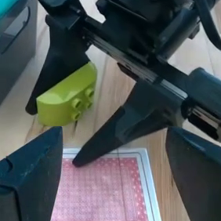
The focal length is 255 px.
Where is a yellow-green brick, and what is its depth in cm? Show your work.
Location: (67, 95)
Edge pixels: (38, 121), (96, 82)
Apparent size = sqrt((96 - 38)^2 + (121 - 82)^2) = 70 px
Physical size ≈ 6.0 cm
Depth = focal length * physical size / apparent size = 255 * 6.0 / 70 = 21.9 cm
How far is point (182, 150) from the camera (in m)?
0.091
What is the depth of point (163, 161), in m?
0.207
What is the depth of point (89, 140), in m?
0.196
